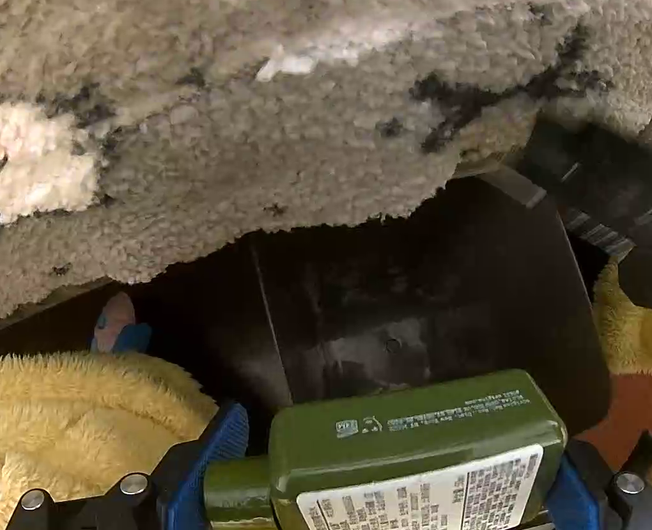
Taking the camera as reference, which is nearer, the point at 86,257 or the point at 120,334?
the point at 86,257

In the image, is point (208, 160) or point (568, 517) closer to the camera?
point (568, 517)

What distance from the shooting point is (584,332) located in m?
0.219

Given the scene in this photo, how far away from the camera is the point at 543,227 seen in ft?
0.774

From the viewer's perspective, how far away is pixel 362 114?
12.1 centimetres

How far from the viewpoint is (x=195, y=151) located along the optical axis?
0.113 m

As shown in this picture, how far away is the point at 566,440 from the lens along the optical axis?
0.065m

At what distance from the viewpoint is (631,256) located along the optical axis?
0.085 metres

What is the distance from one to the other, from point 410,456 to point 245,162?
0.333 ft

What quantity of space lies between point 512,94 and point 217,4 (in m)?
0.111

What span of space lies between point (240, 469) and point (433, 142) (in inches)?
5.14

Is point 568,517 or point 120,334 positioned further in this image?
point 120,334

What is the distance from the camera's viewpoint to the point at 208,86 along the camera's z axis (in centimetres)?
9.4

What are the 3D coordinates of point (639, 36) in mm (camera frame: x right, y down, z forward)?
(115, -94, 96)

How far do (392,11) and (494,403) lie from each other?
0.321 feet

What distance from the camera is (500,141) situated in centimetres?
16.2

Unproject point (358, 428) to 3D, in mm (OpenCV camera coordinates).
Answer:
(6, 32, 73)

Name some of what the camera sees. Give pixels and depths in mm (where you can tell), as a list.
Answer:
- yellow towel [32, 418]
- green bottle [415, 456]: 65 mm
- grey blanket [319, 47]: 92 mm
- dark bin [428, 296]
